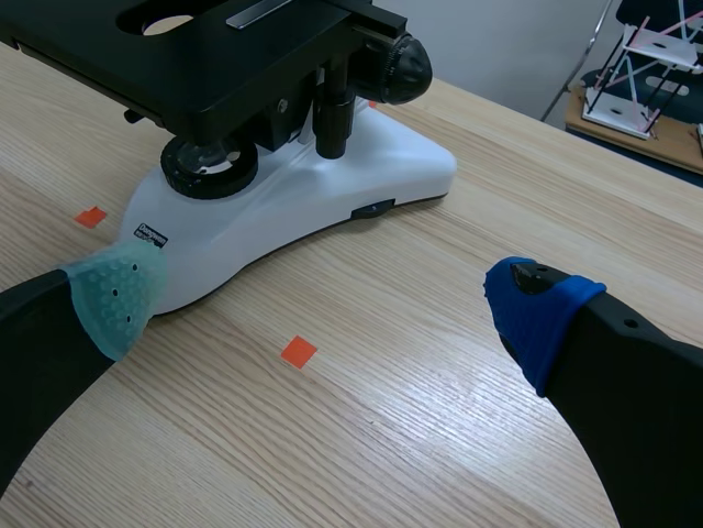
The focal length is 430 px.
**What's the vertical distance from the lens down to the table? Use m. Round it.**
0.29 m.

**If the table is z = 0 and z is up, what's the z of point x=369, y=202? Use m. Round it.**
0.03 m.

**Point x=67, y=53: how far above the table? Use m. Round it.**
0.18 m.

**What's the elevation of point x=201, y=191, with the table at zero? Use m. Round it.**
0.08 m.

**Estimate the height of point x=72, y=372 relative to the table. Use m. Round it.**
0.20 m.

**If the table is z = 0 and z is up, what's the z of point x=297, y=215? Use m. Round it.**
0.04 m.

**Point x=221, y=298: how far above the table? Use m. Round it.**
0.00 m.

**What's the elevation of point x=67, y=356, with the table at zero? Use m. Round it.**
0.20 m.

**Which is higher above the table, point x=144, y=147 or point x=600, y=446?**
Point x=600, y=446.

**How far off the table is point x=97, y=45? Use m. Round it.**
0.19 m.

